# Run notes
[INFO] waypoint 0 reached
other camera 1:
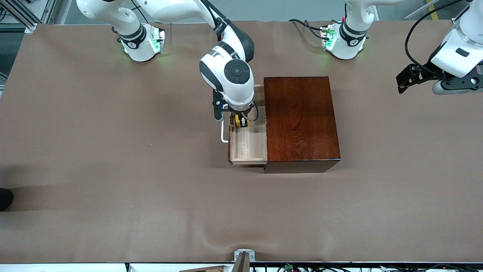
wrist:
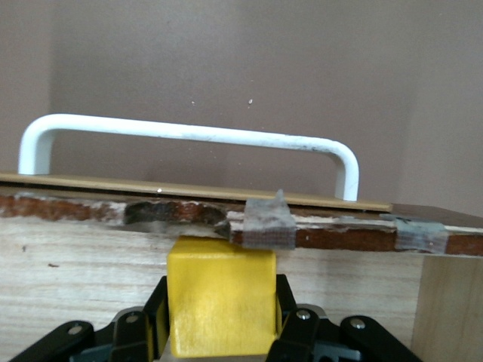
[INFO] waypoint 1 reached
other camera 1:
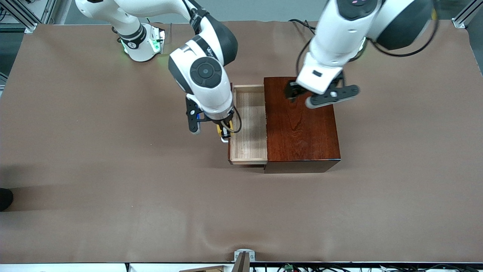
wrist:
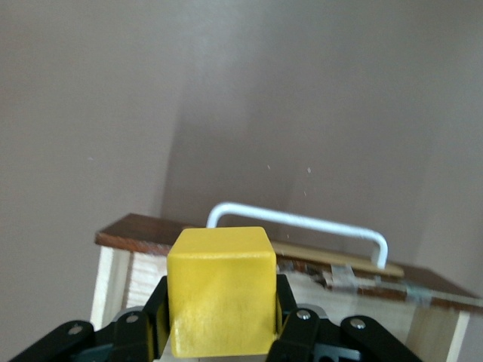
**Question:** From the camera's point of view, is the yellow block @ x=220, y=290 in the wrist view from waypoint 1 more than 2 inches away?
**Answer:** Yep

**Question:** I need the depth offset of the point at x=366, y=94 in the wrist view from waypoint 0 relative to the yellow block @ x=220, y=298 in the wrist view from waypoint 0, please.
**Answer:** 6.1 inches behind.

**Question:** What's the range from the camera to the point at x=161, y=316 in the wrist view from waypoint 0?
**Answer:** It's roughly 5.2 inches from the lens.

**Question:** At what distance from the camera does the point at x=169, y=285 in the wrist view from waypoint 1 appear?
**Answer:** 5.1 inches from the camera.

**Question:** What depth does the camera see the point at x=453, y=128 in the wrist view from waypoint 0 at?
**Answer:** 11.7 inches, roughly.

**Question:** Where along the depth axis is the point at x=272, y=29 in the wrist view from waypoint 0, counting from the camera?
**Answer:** Around 10.7 inches.

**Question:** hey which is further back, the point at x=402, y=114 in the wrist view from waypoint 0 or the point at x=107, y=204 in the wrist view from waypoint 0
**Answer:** I'd go with the point at x=402, y=114 in the wrist view from waypoint 0.

